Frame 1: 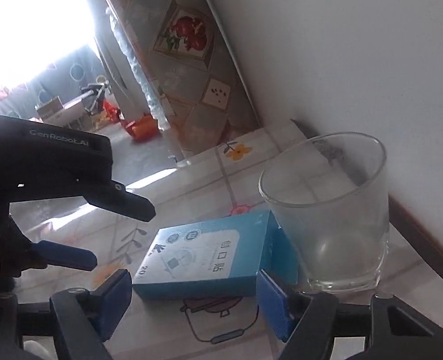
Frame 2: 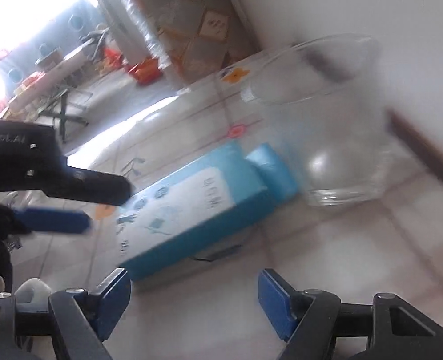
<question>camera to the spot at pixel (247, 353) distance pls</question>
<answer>Depth: 136 mm.</answer>
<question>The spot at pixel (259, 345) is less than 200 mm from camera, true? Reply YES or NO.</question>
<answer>YES</answer>
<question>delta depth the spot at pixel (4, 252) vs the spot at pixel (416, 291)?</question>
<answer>Estimated 115 mm.</answer>
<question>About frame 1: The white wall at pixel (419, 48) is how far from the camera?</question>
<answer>About 146 mm.</answer>
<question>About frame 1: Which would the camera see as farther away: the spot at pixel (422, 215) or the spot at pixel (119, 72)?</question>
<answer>The spot at pixel (119, 72), it's more distant.</answer>
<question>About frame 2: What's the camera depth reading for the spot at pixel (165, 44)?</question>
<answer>About 688 mm from the camera.</answer>
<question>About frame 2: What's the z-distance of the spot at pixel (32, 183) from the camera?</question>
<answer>It's about 136 mm away.</answer>
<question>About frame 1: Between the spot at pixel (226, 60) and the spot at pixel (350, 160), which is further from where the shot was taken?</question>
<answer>The spot at pixel (226, 60) is further away.</answer>
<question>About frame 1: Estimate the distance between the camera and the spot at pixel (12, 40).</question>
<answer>2962 mm from the camera.</answer>
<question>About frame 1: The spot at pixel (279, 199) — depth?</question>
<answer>Estimated at 181 mm.</answer>
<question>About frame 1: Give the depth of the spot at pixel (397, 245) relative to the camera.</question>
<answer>Estimated at 196 mm.</answer>
